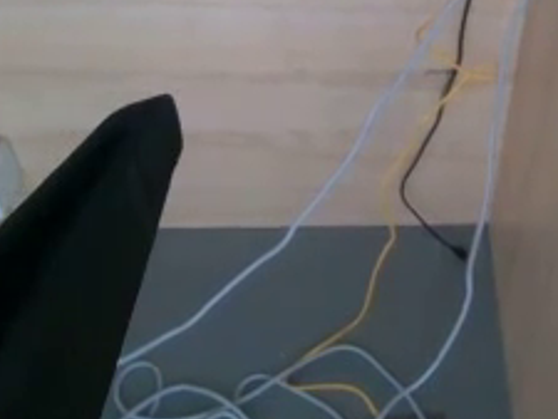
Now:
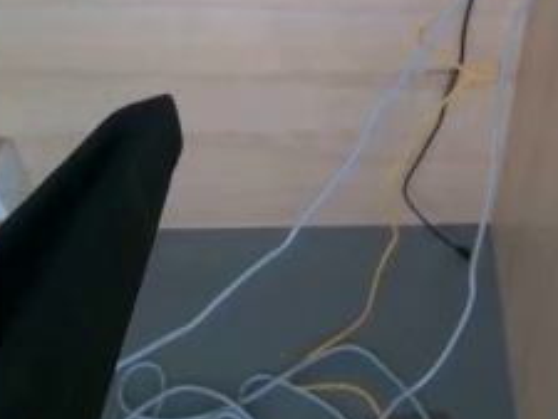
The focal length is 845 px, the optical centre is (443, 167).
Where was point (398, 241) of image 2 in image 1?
[394, 241]
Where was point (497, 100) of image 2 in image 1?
[494, 100]
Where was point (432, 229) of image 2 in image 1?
[429, 229]
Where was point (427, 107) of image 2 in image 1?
[425, 107]
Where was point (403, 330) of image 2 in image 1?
[400, 330]
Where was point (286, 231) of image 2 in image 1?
[283, 231]
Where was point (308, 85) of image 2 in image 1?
[306, 85]
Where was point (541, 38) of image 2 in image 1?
[539, 38]
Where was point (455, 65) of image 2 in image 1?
[452, 65]
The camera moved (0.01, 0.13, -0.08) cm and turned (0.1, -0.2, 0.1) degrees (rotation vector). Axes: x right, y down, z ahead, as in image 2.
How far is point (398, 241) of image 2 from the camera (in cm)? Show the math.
Same point in image 1: (394, 241)
Lens distortion: small
Without the rotation = (394, 241) rotated by (-0.1, 0.2, -0.1) degrees = (397, 243)
Shift in y = 243 − 241 = 2 px, too small to triangulate
Estimated depth ≈ 125.3 cm
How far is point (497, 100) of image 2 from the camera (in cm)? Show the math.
Same point in image 1: (494, 100)
Lens distortion: small
Without the rotation = (494, 100) rotated by (-0.1, 0.2, -0.1) degrees = (497, 101)
Shift in y = 101 − 100 = 1 px, too small to triangulate
Estimated depth ≈ 110.1 cm
